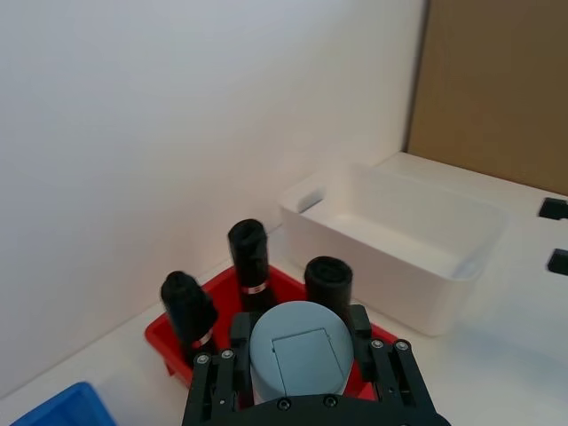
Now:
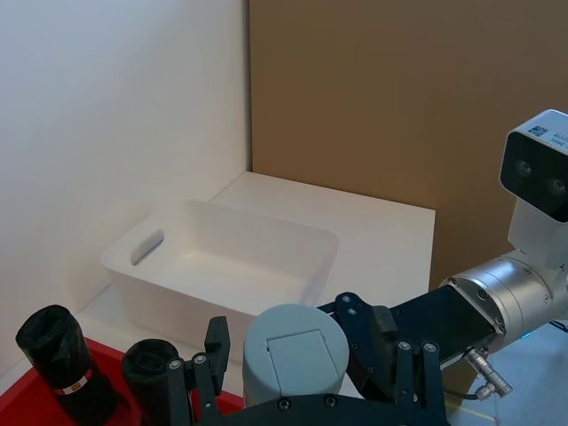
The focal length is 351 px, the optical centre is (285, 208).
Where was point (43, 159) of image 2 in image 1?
[247, 110]
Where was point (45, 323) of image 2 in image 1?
[247, 230]
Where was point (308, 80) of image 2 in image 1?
[487, 56]
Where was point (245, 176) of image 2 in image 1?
[399, 155]
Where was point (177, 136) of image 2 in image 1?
[346, 106]
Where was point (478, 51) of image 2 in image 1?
out of view
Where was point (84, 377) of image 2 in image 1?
[263, 284]
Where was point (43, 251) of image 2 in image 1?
[235, 187]
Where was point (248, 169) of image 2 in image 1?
[402, 149]
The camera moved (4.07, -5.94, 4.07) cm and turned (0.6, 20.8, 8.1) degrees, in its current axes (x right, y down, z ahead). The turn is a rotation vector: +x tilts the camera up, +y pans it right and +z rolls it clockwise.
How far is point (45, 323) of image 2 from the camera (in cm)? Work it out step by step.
Match in image 1: (247, 230)
Lens distortion: small
Corrected for the turn = (247, 230) rotated by (-0.6, -20.8, -8.1) degrees = (111, 252)
Disparity in y = 252 - 323 = -71 px
Pixels from centre = 252 - 208 = 44 px
Depth = (focal length * move down - pixels from centre * move ahead) / disparity = (351 * (-5.94) - 44 * 4.07) / (-71) = (-2084.94 - 179.08) / (-71) = -2264.02 / (-71) = 31.9 cm
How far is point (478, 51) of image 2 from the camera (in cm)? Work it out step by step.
Match in image 1: out of view, so can't triangulate
Depth by eye: about 63.6 cm
